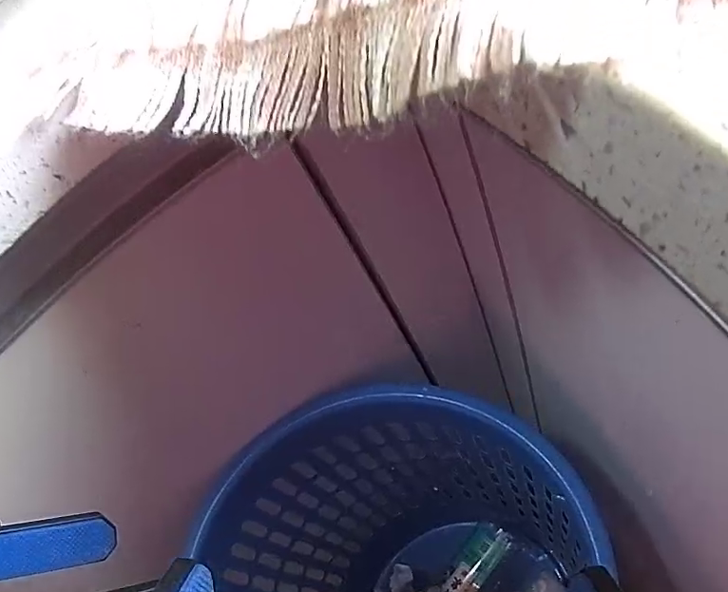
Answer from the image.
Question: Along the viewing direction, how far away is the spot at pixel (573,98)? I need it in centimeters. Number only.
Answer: 8.5

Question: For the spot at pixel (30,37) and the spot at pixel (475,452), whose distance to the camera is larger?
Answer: spot at pixel (475,452)

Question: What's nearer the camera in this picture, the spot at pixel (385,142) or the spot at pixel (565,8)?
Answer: spot at pixel (565,8)

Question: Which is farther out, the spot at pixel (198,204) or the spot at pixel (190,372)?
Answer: spot at pixel (190,372)

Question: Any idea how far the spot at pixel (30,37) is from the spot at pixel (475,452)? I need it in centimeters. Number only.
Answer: 34.1

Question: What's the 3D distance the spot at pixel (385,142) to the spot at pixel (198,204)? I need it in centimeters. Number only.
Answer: 8.5

